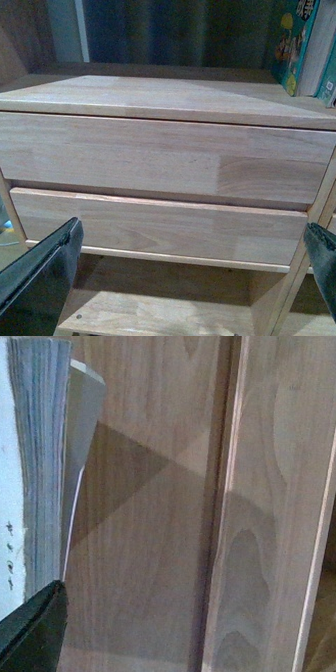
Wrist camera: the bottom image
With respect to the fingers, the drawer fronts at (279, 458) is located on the right.
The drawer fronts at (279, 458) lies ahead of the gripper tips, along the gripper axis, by 25.2 cm.
